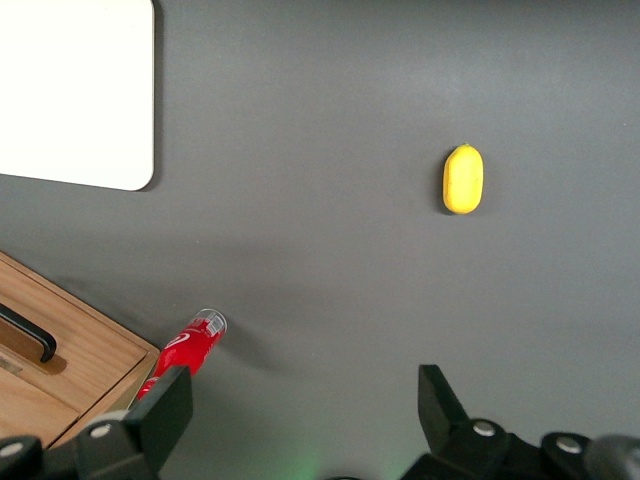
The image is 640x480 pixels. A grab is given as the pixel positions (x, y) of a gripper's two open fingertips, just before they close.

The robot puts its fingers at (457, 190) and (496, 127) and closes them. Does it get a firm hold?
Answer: No

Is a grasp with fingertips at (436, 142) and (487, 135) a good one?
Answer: No

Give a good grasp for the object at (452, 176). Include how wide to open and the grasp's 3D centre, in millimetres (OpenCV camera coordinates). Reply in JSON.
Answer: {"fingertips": [[434, 178], [484, 177]], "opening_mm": 63, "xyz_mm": [174, -80, 496]}

